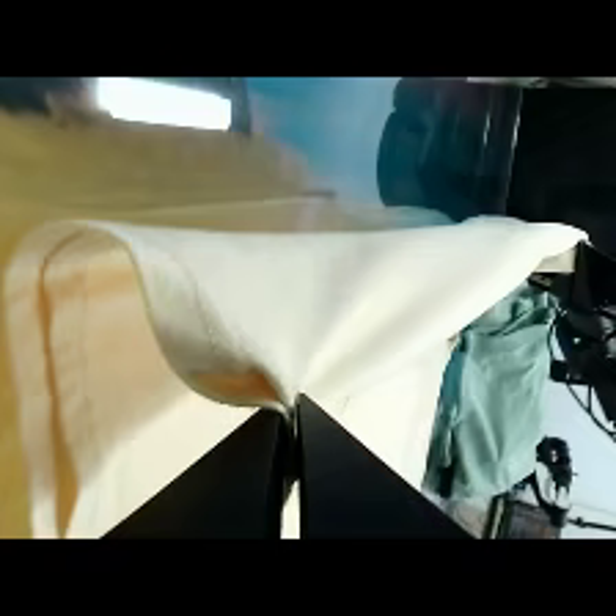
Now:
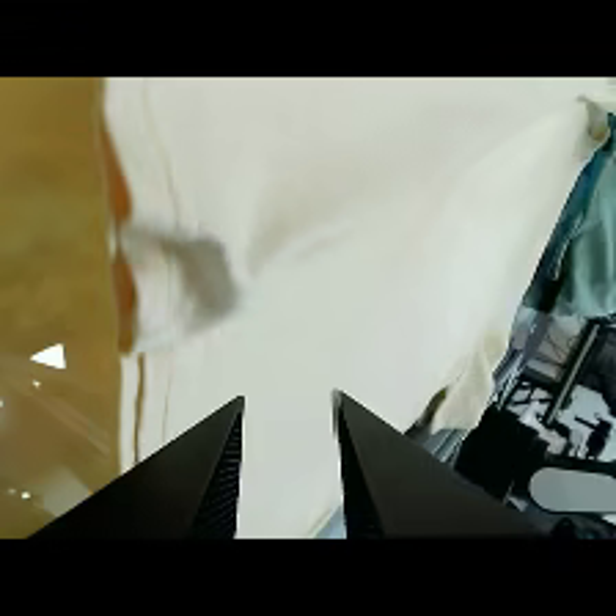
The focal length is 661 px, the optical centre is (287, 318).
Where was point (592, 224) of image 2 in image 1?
[467, 413]
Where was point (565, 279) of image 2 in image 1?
[455, 464]
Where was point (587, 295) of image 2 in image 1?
[479, 476]
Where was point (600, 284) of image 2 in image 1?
[489, 465]
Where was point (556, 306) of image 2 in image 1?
[454, 490]
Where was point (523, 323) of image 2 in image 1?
hidden
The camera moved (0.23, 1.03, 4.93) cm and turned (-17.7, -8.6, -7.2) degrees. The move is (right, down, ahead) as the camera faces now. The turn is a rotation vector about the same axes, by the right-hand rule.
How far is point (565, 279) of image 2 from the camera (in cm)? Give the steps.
Same point in image 1: (455, 464)
Lens distortion: small
With the camera's turn undone = (455, 464) rotated by (17.7, 8.6, 7.2) degrees = (553, 286)
Parallax in x = 553 - 565 = -12 px
Pixels from centre = 553 - 287 = 266 px
Depth = (focal length × move right - pixels from centre × move ahead) / parallax = (661 × 0.23 - 266 × 4.93) / (-12) = (152.03 - 1311.38) / (-12) = -1159.35 / (-12) = 96.6 cm
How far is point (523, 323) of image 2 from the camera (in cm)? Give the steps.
Same point in image 1: hidden, so can't triangulate
Depth ≈ 95.3 cm
